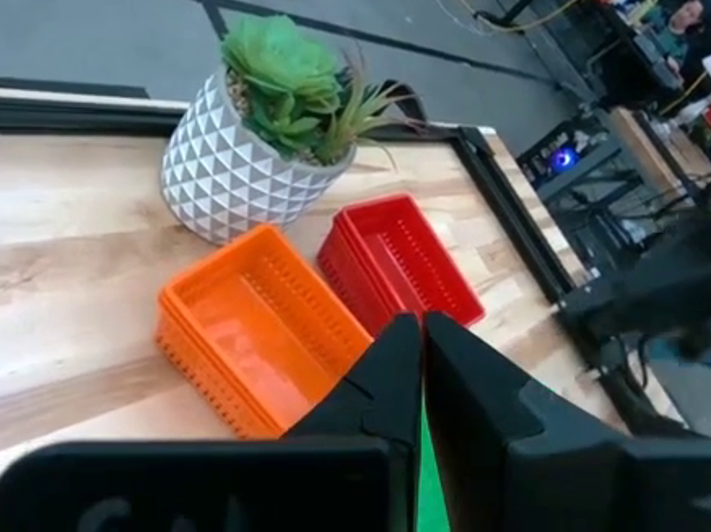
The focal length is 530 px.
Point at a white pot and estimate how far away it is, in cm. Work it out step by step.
Location: (233, 187)
Edges: (176, 128), (303, 211)
Apparent span = sqrt((303 - 176)^2 + (211 - 128)^2) = 152 px
Real span ≈ 12.1 cm
Distance = focal length * real span / apparent span = 530 * 12.1 / 152 = 42.2 cm
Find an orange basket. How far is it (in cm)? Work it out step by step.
Location: (262, 337)
Edges: (196, 385), (317, 277)
Apparent span = sqrt((317 - 196)^2 + (385 - 277)^2) = 162 px
Real span ≈ 12.0 cm
Distance = focal length * real span / apparent span = 530 * 12.0 / 162 = 39.3 cm
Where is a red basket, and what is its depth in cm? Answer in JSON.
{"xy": [383, 225], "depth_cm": 58.2}
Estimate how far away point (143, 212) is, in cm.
43.5
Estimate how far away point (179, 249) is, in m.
0.438
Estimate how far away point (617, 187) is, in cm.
286.4
